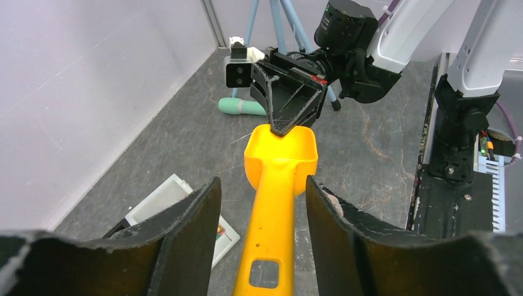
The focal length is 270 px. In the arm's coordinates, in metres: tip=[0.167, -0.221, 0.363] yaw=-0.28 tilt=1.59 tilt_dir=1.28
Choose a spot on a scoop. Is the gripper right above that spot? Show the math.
Scoop: pixel (282, 169)
Where the gripper would land: (266, 191)
Error right in the image ≈ 0.009 m
Error up in the image ≈ 0.024 m
Image right, in the arm's axes = (cos(yaw), sin(yaw)) = (cos(-0.28), sin(-0.28)) = (0.961, -0.276)
Image up, in the arm's axes = (-sin(yaw), cos(yaw)) = (0.276, 0.961)
Move = error right * image right + error up * image up = 0.009 * (0.961, -0.276) + 0.024 * (0.276, 0.961) = (0.015, 0.021) m
New position = tip + move = (0.167, -0.221) + (0.015, 0.021) = (0.182, -0.200) m
Distance to move = sqrt(0.015^2 + 0.021^2) = 0.026 m
Lined up (within 0.02 m)? 0.026 >= 0.02, so no
